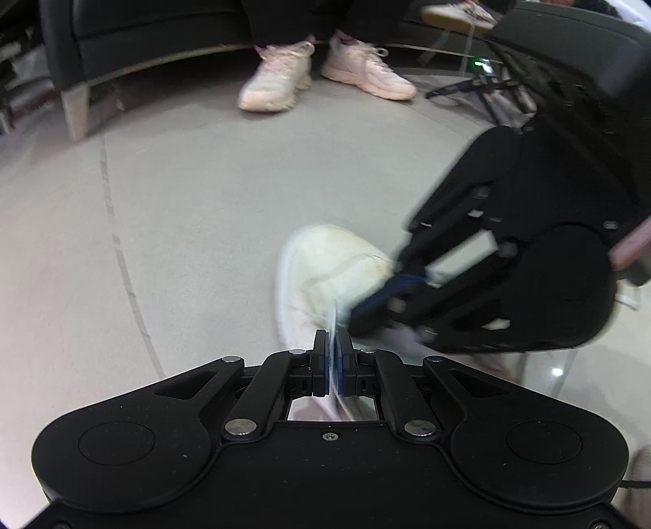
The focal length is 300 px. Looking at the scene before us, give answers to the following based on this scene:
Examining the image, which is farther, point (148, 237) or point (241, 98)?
point (241, 98)

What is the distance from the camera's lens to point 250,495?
0.137ft

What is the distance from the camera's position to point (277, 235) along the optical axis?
32.7 cm

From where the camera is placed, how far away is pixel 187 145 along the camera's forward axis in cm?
43.9

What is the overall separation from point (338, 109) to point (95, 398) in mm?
622

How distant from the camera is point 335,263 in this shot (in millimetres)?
229

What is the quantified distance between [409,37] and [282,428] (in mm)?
994

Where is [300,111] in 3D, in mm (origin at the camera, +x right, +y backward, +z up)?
(-56, -550, 310)

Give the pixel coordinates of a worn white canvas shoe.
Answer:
(325, 268)

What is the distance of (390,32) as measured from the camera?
0.583 metres

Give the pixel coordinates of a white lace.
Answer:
(334, 321)

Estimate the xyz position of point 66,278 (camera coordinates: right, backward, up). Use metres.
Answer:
(-0.304, -0.259, -0.012)

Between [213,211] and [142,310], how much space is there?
0.485 feet

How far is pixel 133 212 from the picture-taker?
0.333 m

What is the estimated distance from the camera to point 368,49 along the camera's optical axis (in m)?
0.606

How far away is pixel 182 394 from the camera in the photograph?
77mm

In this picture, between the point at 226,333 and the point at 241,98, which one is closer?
the point at 226,333

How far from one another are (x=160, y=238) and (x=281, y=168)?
0.631 feet

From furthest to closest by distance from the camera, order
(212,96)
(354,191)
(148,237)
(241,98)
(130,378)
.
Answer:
(212,96) → (241,98) → (354,191) → (148,237) → (130,378)

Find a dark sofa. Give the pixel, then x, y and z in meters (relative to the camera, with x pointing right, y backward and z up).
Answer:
[142,36], at (-0.291, -0.307, 0.361)
